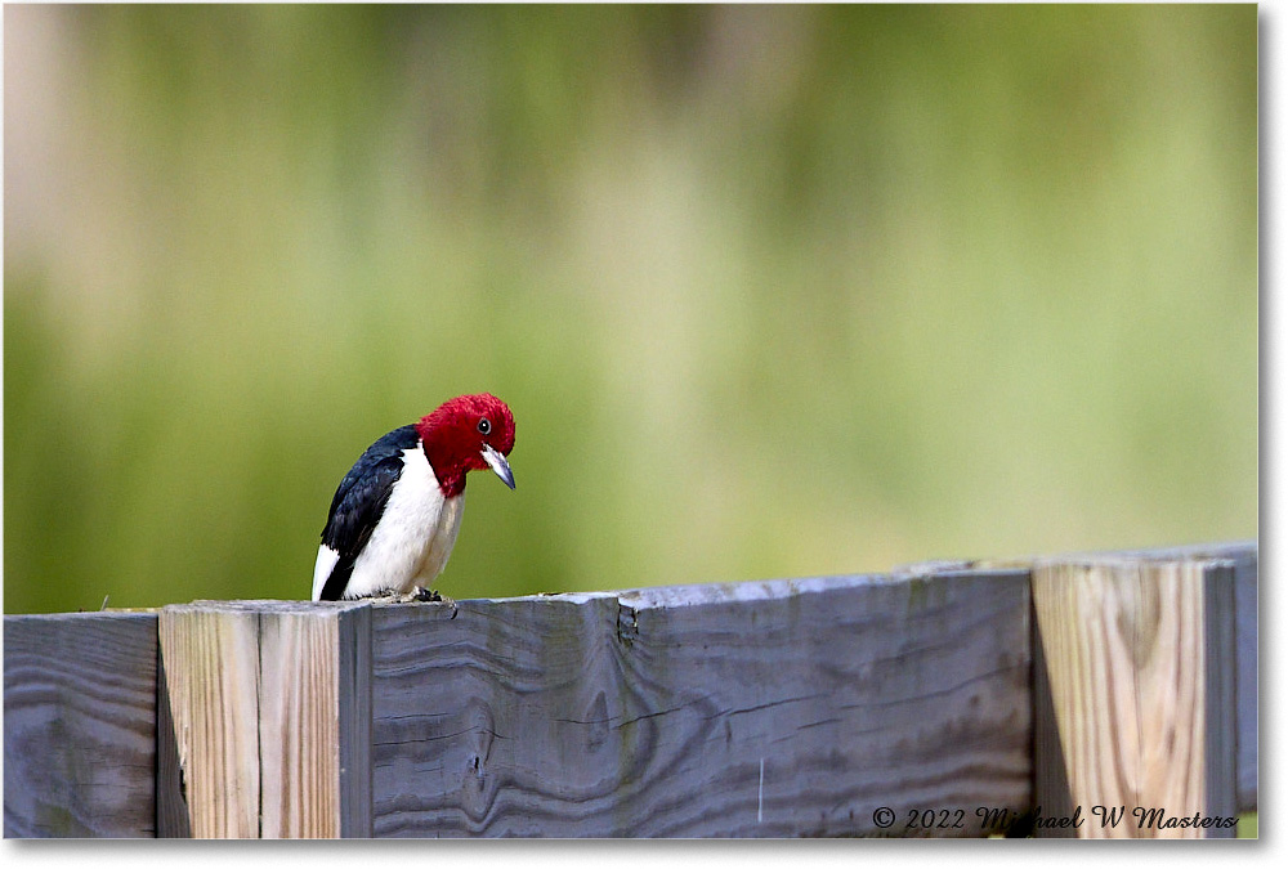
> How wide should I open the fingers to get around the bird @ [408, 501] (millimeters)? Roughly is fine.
79mm
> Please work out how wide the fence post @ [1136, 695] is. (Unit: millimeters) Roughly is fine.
110mm
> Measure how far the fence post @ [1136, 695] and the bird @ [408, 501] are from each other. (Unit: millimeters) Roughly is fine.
464mm
